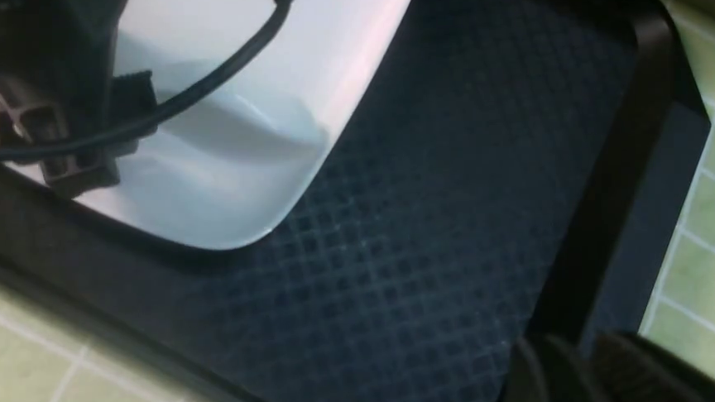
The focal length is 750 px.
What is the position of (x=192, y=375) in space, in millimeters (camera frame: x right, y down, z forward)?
(-71, 76, 322)

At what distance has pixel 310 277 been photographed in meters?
0.353

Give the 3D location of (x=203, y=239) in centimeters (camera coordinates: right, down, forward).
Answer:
(-6.6, 1.7, 32.0)

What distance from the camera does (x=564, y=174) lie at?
0.403 metres

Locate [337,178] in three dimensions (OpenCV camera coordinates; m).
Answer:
(-0.010, -0.011, 0.369)

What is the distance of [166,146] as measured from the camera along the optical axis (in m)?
0.348

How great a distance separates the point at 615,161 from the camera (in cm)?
40.0

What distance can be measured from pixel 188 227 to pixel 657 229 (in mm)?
225

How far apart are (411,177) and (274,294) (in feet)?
0.302

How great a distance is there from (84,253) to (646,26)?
0.323 meters

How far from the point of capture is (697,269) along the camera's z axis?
41.7cm

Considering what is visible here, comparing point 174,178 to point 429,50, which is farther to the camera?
point 429,50

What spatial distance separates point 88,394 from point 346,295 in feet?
0.403

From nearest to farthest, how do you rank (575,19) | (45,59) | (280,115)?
(45,59)
(280,115)
(575,19)

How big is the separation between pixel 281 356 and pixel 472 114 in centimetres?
16.0

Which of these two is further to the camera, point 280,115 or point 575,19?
point 575,19

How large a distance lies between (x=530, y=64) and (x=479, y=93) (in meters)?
0.036

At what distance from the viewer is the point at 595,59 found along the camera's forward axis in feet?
1.397

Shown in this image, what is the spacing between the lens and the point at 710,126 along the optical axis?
0.400 m

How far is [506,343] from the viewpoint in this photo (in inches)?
14.61

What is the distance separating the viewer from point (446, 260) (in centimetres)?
37.4

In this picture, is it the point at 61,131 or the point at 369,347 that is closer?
the point at 61,131

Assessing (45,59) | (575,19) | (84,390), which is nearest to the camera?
(45,59)
